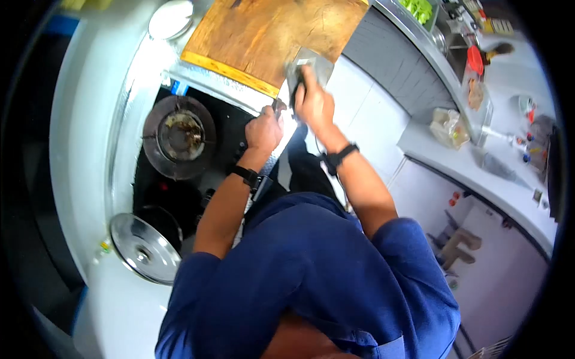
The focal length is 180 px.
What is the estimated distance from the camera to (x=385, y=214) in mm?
348

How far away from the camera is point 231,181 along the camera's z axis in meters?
0.396

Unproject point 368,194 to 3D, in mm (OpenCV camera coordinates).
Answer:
(181, 38, 359)

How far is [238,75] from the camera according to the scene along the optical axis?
425 mm

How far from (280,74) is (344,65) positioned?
1105 millimetres

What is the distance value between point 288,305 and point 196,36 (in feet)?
2.067

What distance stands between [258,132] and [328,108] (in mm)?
180

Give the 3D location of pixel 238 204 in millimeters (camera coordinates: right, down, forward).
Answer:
(-93, 61, 383)

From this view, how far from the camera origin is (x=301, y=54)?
0.422 metres

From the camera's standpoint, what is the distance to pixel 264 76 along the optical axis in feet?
1.436

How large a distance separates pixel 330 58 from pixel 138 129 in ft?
2.137

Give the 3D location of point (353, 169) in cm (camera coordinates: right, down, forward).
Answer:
(15.4, -1.4, 37.6)

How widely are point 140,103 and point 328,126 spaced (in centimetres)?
59.8

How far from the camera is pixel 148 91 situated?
433 millimetres

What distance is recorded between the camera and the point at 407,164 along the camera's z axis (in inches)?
62.00

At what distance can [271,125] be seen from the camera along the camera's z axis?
44.7 cm

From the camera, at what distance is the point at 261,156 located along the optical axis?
1.449 ft

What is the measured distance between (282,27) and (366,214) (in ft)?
1.732
